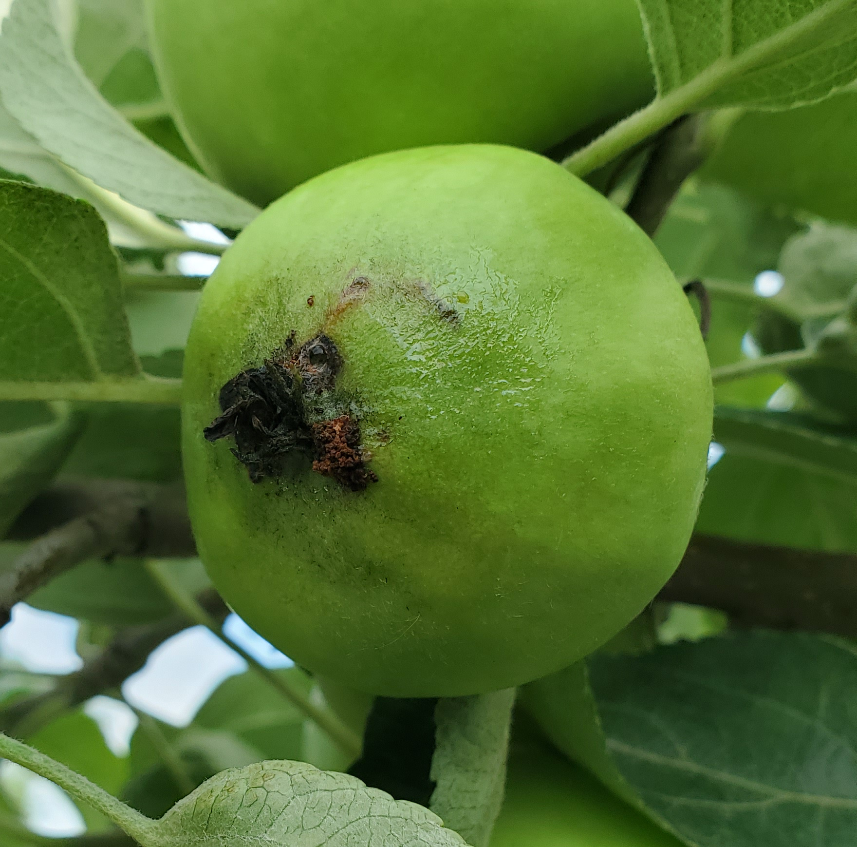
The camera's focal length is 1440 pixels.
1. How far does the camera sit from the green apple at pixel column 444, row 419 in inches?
That's 5.3 inches.
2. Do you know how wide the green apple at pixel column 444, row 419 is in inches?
About 2.0 inches.
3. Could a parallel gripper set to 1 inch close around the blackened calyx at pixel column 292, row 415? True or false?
true
